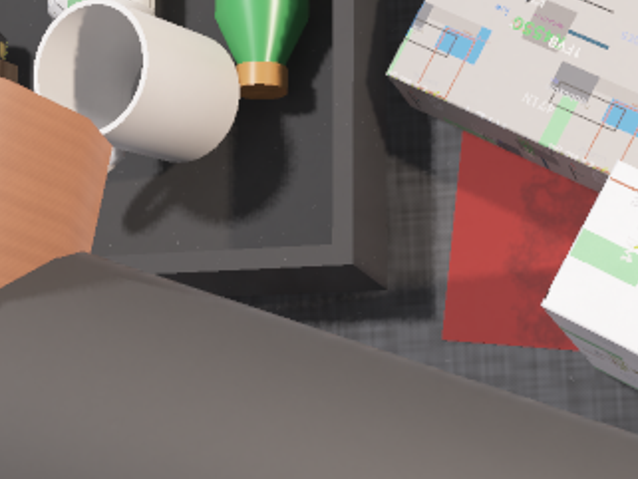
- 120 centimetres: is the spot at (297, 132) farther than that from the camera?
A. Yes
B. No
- B. No
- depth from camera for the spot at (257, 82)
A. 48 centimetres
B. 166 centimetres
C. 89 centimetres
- C. 89 centimetres
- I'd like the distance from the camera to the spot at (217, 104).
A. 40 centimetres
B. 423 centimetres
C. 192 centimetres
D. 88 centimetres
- D. 88 centimetres
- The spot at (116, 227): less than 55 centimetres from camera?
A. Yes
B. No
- B. No
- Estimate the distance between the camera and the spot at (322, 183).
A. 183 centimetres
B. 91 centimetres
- B. 91 centimetres
